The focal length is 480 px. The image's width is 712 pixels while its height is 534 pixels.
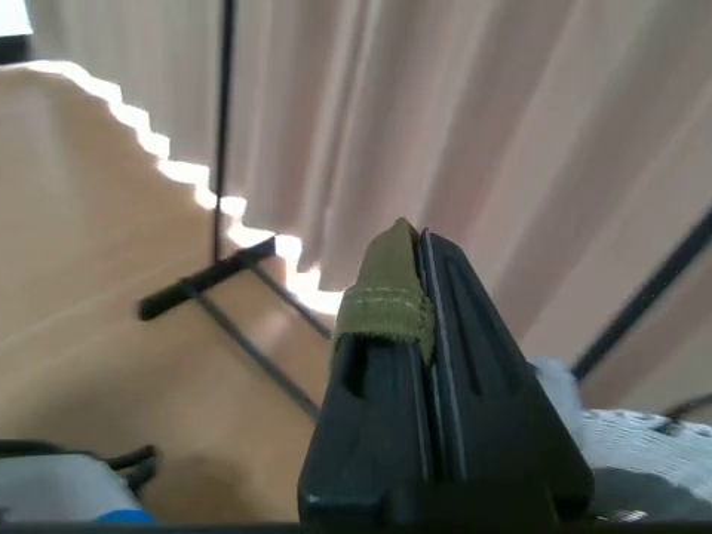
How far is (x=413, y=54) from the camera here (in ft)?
2.343

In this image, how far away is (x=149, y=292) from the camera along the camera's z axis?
1084 millimetres

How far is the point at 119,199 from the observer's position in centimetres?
126.9

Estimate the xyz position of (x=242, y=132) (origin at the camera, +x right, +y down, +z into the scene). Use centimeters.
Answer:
(-25.8, -30.7, 111.0)

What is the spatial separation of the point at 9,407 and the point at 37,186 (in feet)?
2.053

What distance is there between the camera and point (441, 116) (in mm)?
767

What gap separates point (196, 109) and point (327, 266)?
494 millimetres

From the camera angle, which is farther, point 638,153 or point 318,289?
point 318,289

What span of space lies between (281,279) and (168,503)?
524 mm

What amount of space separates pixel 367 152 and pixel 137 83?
74.0cm

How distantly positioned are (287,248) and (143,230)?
364 mm

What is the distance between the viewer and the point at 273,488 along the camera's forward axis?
833 millimetres

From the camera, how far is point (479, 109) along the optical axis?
71.2 cm

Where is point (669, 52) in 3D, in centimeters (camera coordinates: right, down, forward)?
(36.9, -25.3, 54.2)

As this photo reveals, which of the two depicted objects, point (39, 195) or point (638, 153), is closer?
point (638, 153)

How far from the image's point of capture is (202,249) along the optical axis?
1194mm

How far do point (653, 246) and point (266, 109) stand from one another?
744mm

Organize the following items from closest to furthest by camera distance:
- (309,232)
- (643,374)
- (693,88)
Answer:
(693,88) < (643,374) < (309,232)

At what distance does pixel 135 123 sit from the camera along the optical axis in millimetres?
1368

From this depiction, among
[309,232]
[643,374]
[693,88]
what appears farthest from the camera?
[309,232]

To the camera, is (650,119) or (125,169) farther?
(125,169)

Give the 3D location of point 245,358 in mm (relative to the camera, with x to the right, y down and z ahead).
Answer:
(-228, 190, 1008)

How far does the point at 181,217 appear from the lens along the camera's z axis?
4.127 feet
